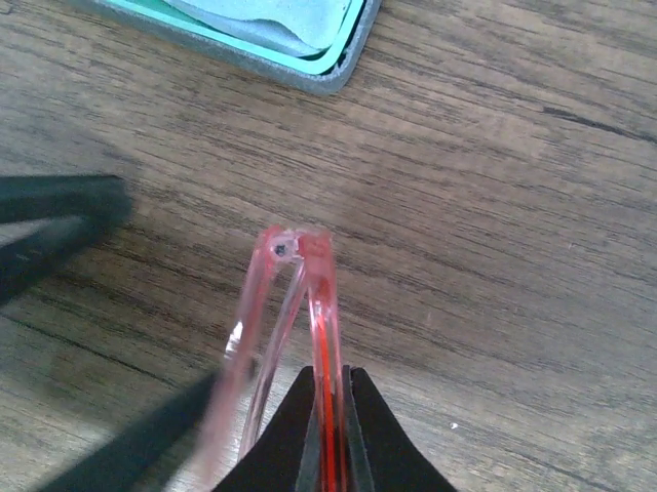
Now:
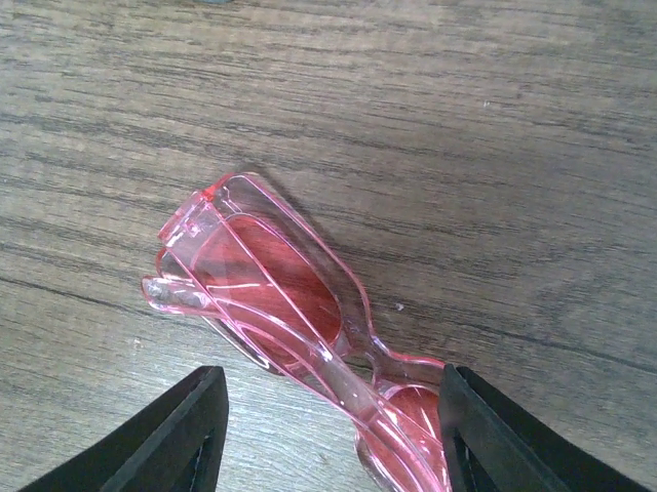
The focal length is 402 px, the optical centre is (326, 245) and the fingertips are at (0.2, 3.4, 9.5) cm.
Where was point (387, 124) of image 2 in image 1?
[470, 248]
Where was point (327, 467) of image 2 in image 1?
out of view
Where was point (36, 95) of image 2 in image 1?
[104, 149]
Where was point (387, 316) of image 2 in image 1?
[439, 432]
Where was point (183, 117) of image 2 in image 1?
[259, 201]
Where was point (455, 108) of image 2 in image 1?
[540, 244]
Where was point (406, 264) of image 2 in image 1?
[465, 386]
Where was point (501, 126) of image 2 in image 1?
[582, 269]
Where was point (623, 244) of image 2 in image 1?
out of view
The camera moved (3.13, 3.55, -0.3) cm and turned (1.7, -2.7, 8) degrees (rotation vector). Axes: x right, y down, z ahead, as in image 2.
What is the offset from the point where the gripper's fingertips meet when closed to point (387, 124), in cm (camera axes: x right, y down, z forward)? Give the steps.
In image 1: (470, 248)
Lens distortion: small
With the camera's turn undone = (470, 248) rotated by (-1.7, 2.7, -8) degrees = (492, 238)
Disparity in y = 238 - 124 = 114 px
Pixels from centre = 238 - 245 = -7 px
Depth = (focal length * move down - pixels from centre * move ahead) / disparity = (402 * 3.55 - (-7) * (-0.3)) / 114 = (1427.1 - 2.1) / 114 = 1425 / 114 = 12.5 cm
Right of the camera = (x - centre x) * depth / focal length = (387 - 326) * 12.5 / 402 = 1.9 cm
Down from the camera = (y - centre y) * depth / focal length = (124 - 245) * 12.5 / 402 = -3.8 cm
Offset = (right, down, depth) - fingertips = (1.9, -3.8, 12.5) - (0.2, 3.4, 9.5) = (1.7, -7.2, 3.0) cm
Between the fingers? no
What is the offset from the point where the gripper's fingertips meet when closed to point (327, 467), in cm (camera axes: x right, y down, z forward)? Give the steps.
In image 1: out of view, so can't triangulate
Estimated depth: about 13.2 cm
Right of the camera = (x - centre x) * depth / focal length = (327 - 326) * 13.2 / 402 = 0.0 cm
Down from the camera = (y - centre y) * depth / focal length = (467 - 245) * 13.2 / 402 = 7.3 cm
Offset = (right, down, depth) - fingertips = (0.0, 7.3, 13.2) - (0.2, 3.4, 9.5) = (-0.2, 3.9, 3.7) cm
Between the fingers? no
